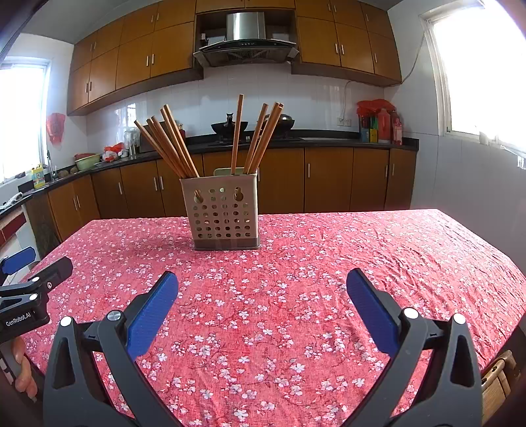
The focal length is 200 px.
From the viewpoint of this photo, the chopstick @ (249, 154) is 29.6 centimetres away.
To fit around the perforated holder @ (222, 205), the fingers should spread 12.4 centimetres.
